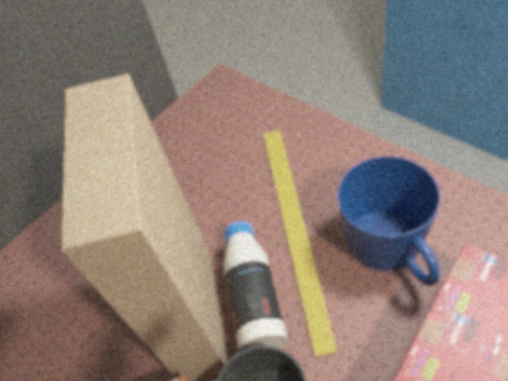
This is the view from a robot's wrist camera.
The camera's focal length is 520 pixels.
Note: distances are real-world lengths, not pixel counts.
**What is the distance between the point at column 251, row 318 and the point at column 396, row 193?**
20 cm

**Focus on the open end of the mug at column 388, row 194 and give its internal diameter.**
9 cm

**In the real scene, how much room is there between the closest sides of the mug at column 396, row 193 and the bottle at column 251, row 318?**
8 cm

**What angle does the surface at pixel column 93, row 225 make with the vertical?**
90°

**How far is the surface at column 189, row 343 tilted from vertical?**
0°

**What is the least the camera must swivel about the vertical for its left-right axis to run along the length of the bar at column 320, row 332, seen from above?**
81°

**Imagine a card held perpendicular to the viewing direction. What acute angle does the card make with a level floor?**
39°

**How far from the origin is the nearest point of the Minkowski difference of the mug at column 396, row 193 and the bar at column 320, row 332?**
4 cm

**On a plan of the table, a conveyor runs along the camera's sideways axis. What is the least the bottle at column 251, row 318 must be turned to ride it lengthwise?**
79°

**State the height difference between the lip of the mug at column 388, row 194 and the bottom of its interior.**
8 cm

